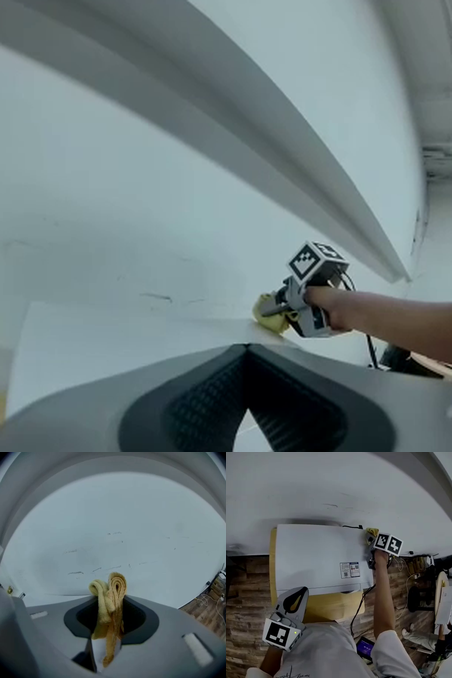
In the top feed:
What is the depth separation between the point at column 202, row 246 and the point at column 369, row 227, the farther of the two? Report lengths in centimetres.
55.8

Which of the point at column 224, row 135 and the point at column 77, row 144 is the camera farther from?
point at column 224, row 135

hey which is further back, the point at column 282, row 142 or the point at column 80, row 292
point at column 282, row 142

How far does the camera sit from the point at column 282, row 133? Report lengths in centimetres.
61.0

